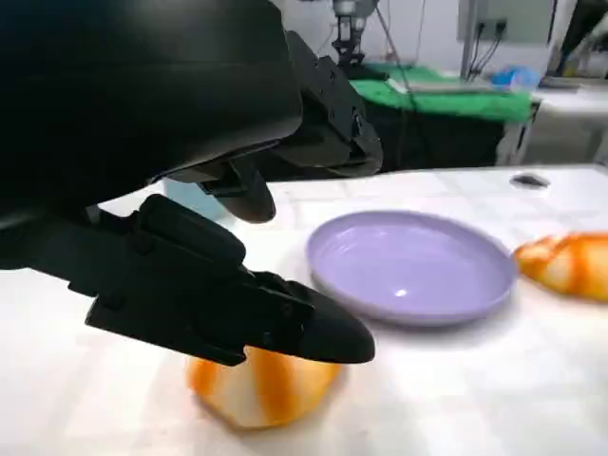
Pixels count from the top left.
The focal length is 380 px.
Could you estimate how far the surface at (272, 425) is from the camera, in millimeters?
The camera is 217 millimeters from the surface at (272, 425).

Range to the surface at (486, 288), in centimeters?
I'd estimate 34.5 centimeters.

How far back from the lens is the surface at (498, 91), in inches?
38.5 inches, roughly.

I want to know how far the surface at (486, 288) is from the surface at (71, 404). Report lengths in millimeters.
Approximately 340 millimeters.

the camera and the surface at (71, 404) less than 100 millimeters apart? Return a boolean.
False

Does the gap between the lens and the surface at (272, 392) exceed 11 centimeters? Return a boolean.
True

